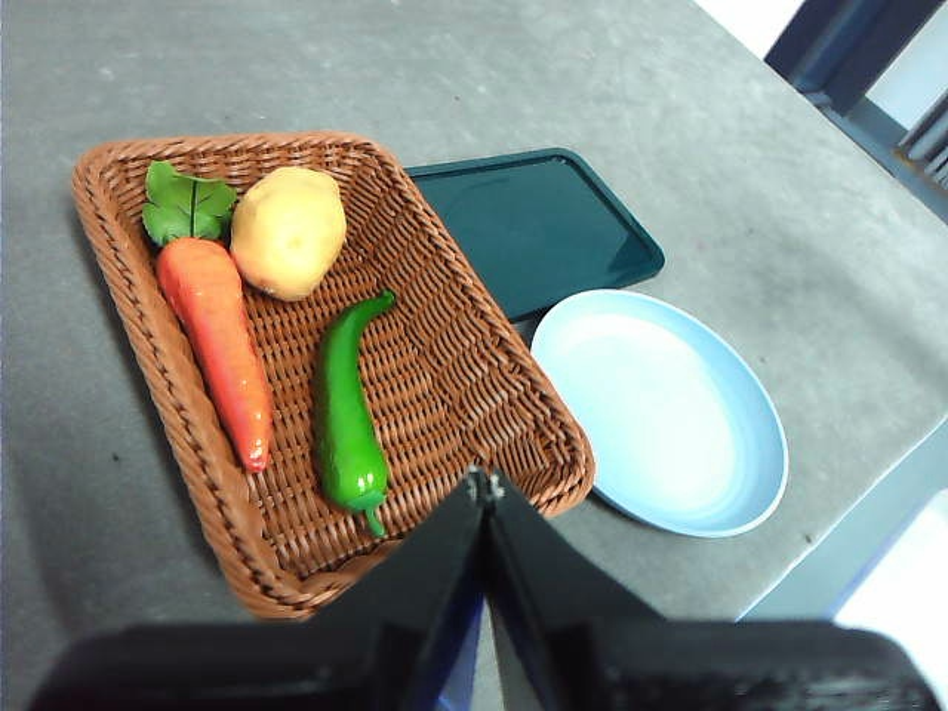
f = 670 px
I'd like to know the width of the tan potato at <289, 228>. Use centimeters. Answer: ~6 centimeters
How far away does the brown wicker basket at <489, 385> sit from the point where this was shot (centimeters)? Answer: ~40 centimeters
